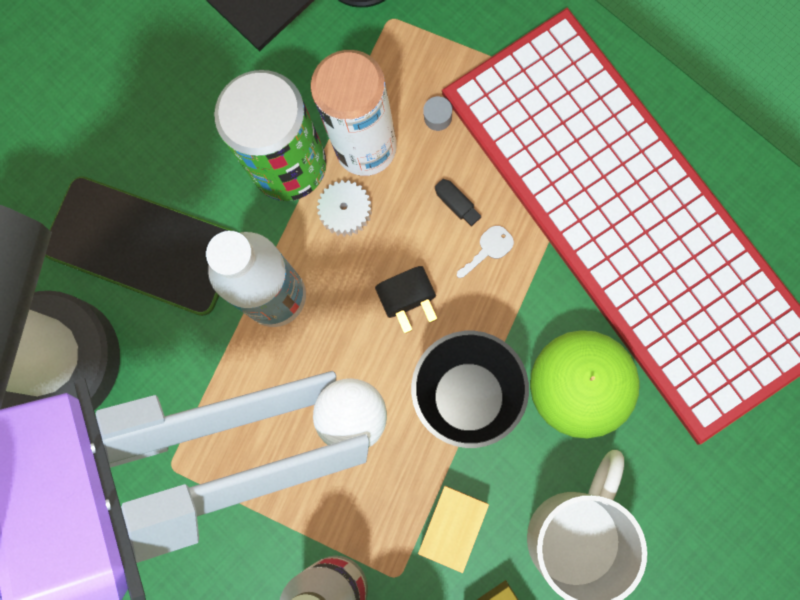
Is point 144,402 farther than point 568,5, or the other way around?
point 568,5

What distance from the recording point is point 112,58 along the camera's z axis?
0.800 m

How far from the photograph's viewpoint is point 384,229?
2.472 feet

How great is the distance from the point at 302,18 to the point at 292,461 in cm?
48.3

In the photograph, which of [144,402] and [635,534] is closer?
[144,402]

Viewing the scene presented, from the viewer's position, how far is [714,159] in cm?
74.7

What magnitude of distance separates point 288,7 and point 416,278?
0.747ft

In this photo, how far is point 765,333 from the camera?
27.57 inches

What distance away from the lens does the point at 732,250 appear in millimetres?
714

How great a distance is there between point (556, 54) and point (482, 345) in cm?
26.5

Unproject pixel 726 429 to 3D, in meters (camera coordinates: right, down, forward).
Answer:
(0.258, 0.102, 0.706)

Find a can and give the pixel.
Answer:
[355, 111]

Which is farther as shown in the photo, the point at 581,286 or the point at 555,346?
the point at 581,286

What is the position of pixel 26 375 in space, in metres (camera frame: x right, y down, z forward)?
(-0.271, 0.055, 0.649)

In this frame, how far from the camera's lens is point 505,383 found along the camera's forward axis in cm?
69.9

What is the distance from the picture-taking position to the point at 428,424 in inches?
25.16

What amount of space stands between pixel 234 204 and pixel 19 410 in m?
0.354

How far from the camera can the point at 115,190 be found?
0.767 m
